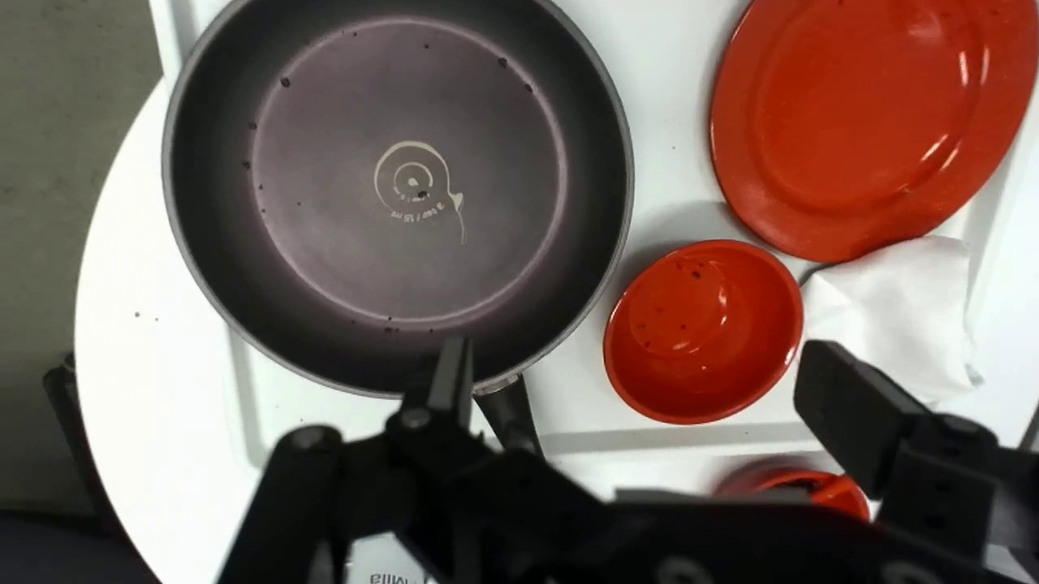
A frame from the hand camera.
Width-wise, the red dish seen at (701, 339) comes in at 16.8 cm.
